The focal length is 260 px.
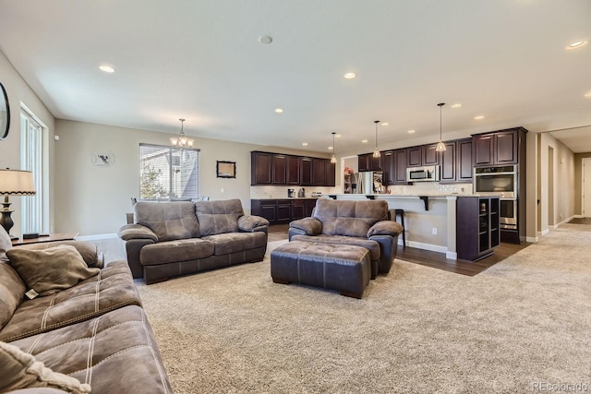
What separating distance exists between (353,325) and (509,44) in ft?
10.5

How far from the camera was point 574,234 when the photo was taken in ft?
20.4

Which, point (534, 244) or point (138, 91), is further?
point (534, 244)

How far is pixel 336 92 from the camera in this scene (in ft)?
13.4

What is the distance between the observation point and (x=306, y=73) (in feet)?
11.3

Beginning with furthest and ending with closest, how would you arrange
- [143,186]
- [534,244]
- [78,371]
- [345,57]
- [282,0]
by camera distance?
[143,186] → [534,244] → [345,57] → [282,0] → [78,371]

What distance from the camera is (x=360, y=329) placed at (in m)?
2.02

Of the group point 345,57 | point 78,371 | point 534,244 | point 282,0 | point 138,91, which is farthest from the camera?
point 534,244

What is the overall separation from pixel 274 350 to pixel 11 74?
14.3 feet

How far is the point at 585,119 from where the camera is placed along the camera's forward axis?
16.1 feet

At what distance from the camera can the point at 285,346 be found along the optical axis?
1.82 meters

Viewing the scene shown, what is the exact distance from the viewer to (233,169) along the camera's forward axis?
7.96 m

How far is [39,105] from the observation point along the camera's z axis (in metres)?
4.39

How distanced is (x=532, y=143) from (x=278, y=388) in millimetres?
7065

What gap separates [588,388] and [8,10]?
4892 millimetres

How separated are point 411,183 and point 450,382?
6779 mm

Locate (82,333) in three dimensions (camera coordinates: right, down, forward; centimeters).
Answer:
(-98, 63, 121)

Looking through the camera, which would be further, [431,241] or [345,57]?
[431,241]

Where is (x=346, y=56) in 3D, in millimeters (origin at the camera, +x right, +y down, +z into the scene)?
(583, -1597, 3006)

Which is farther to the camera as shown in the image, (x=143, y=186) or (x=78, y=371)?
(x=143, y=186)

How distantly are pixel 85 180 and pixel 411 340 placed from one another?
6866 millimetres

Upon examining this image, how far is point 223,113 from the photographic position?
5.21 m

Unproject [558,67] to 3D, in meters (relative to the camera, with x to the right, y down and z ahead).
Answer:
(3.22, -1.59, 3.24)
